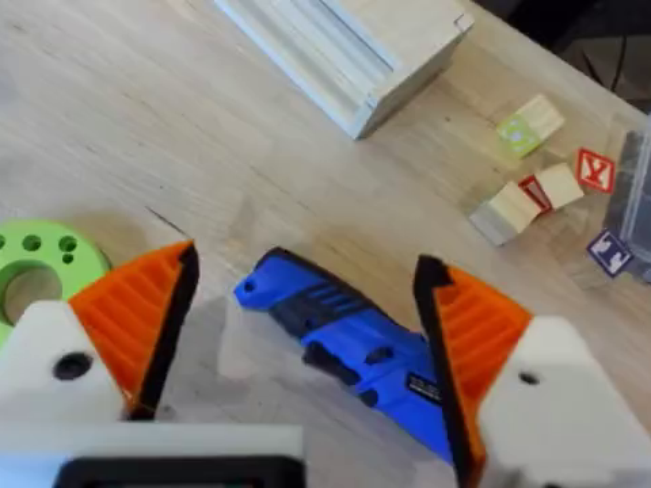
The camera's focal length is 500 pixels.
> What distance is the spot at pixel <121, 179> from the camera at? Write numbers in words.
Three hundred nineteen millimetres
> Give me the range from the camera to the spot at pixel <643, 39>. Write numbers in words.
One thousand seven hundred seventy-four millimetres
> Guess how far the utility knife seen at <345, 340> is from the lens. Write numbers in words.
Two hundred eighty-four millimetres
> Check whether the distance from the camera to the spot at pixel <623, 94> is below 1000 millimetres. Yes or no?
No
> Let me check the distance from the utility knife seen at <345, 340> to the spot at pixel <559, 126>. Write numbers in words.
Two hundred forty-two millimetres
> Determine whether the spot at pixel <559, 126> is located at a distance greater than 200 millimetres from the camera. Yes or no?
Yes
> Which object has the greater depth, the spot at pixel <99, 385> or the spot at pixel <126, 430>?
The spot at pixel <99, 385>
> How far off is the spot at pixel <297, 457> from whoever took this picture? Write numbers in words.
One hundred eleven millimetres
